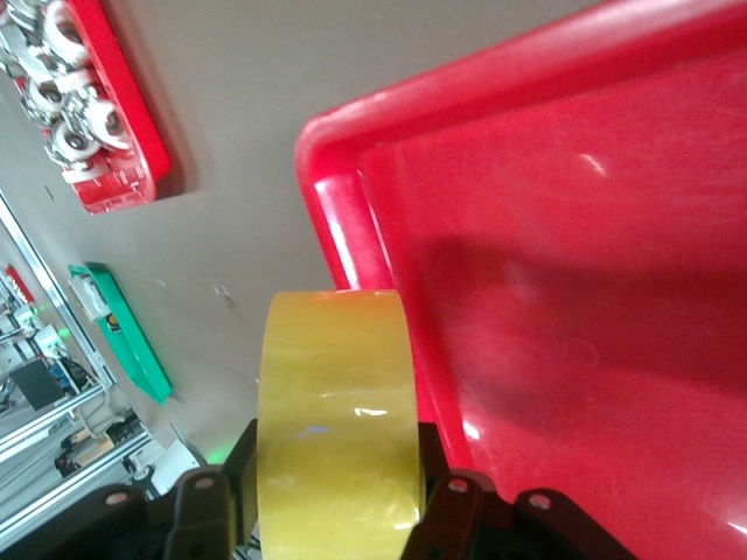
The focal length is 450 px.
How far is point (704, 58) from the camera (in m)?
0.132
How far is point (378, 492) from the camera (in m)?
0.134
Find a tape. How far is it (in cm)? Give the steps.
Position in the image: (339, 463)
Opposite edges: (258, 425), (416, 425)
Size in the image = 416 - 258 = 158 px
True size ≈ 4.9 cm
Distance = focal length · true size / size in the image = 450 · 4.9 / 158 = 14.0 cm
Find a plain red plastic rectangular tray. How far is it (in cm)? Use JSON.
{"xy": [545, 189], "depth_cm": 18.9}
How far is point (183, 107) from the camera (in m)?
0.373
